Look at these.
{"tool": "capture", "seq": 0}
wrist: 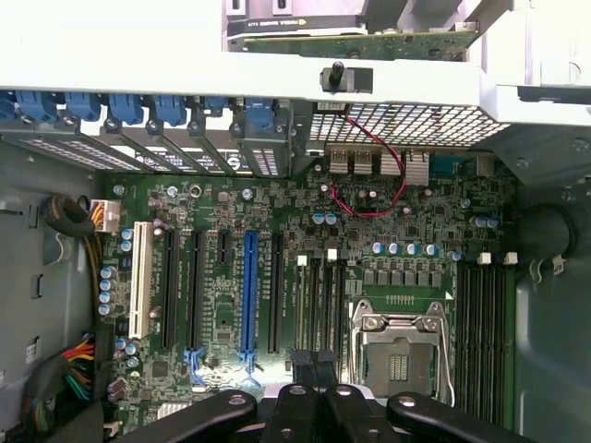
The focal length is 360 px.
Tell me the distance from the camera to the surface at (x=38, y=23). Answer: around 29.5cm
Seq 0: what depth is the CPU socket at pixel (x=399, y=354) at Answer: around 27.8cm
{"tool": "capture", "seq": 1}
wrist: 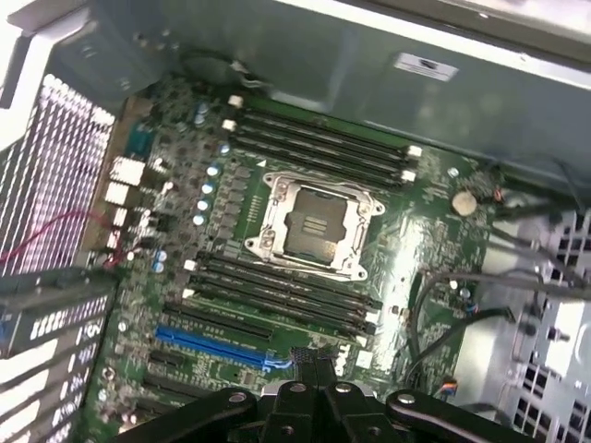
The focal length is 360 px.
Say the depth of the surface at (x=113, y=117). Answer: around 26.2cm
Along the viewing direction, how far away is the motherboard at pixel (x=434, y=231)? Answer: around 30.3cm
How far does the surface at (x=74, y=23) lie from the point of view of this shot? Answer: around 16.9cm
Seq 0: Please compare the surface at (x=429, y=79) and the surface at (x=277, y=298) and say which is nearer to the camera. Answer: the surface at (x=429, y=79)
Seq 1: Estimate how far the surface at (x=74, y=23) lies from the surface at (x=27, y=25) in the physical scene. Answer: around 2.0cm
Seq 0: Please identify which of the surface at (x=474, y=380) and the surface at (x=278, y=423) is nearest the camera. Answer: the surface at (x=278, y=423)
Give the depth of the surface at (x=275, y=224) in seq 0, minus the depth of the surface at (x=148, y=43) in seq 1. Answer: 5.9cm
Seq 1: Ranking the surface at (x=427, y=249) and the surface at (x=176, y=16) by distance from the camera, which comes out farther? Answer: the surface at (x=427, y=249)
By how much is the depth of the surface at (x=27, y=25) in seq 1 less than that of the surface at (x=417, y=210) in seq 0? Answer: 12.2cm
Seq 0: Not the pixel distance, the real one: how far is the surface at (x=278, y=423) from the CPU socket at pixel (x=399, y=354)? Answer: around 22.0cm
